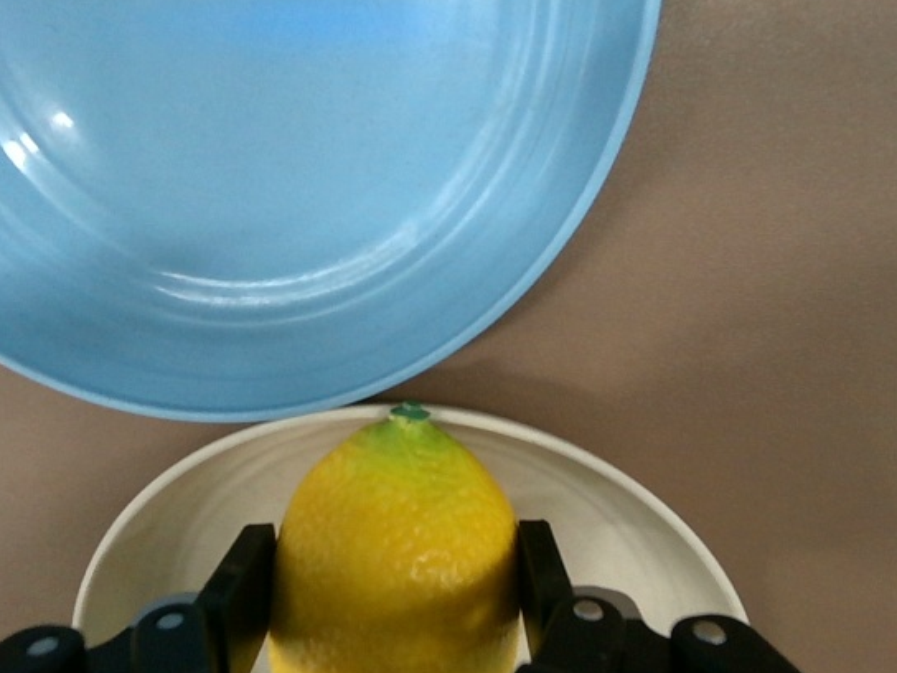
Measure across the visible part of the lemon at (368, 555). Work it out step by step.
Physical span ~ 5.3 cm
Opposite edges: (276, 555), (513, 555)
Apparent span = 513 - 276 = 237 px
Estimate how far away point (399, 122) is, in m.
0.149
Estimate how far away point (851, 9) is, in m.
0.142
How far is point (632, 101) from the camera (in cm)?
12.4
